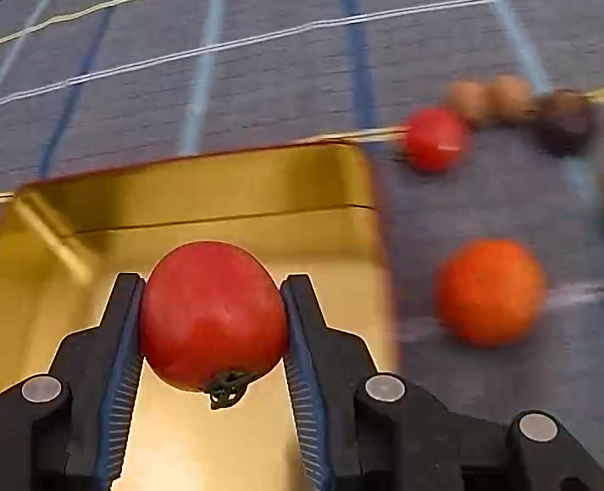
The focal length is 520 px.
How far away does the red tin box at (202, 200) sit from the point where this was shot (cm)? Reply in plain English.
In this image, the depth of the red tin box at (202, 200) is roughly 24.5 cm.
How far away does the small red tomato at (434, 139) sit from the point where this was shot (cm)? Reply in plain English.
The photo places the small red tomato at (434, 139) at a depth of 23.3 cm.
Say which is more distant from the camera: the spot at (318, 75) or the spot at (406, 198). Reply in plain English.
Depth comparison of the spot at (318, 75) and the spot at (406, 198): the farther is the spot at (318, 75).
